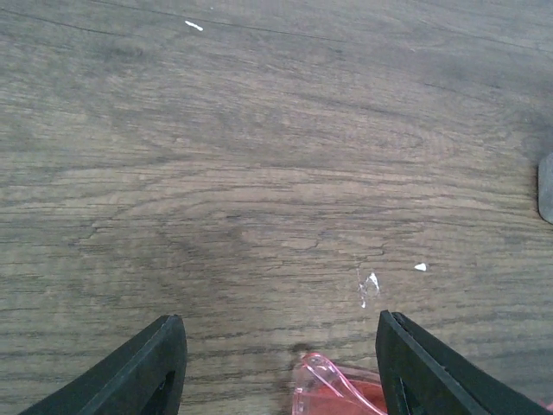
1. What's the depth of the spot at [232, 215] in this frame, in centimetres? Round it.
Maybe 20 centimetres.
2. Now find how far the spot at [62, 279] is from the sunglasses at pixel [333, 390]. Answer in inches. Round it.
Just about 6 inches.
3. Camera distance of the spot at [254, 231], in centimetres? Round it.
20 centimetres from the camera.
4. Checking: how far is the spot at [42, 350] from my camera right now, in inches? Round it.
The depth is 6 inches.
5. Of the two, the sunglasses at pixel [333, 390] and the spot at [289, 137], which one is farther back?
the spot at [289, 137]
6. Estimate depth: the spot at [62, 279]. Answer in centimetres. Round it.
It's roughly 16 centimetres from the lens.
